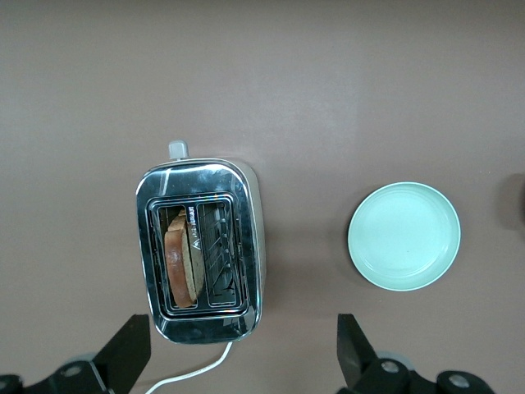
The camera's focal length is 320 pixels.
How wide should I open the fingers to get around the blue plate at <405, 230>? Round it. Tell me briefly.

Width-wise, the blue plate at <405, 230> comes in at 20 cm.

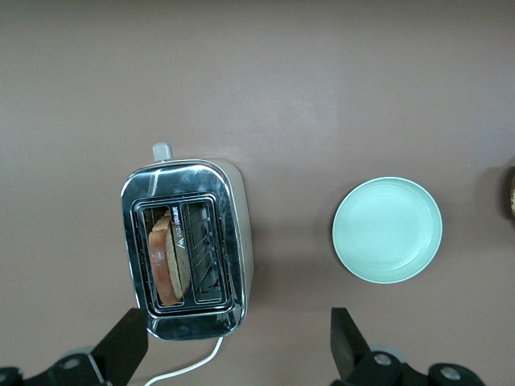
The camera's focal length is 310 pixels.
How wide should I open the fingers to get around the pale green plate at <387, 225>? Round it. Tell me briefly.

Width-wise, the pale green plate at <387, 225> comes in at 20 cm.

